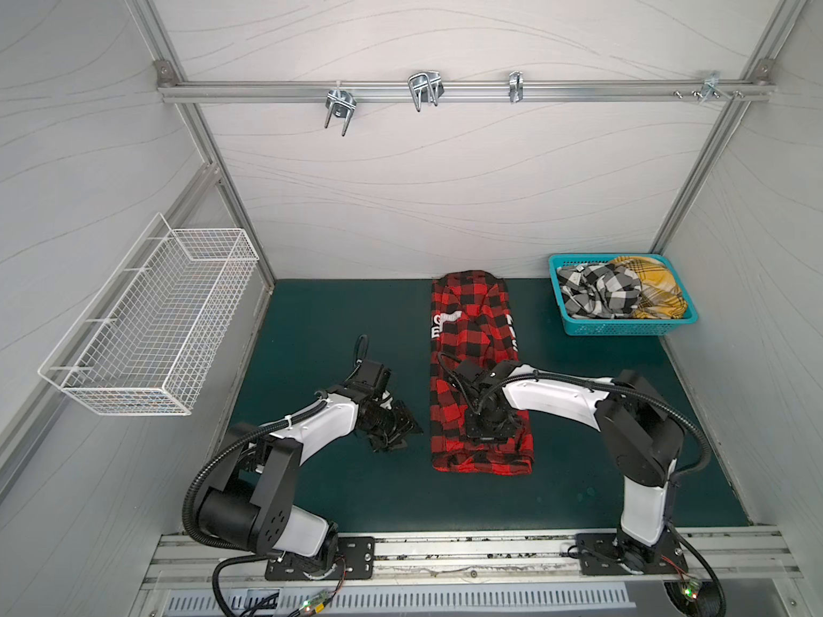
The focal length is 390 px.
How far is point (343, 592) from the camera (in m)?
0.719
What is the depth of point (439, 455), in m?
0.862
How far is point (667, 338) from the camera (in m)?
1.162
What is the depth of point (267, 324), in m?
1.139
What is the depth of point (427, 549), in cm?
77.0
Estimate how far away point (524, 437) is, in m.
0.888
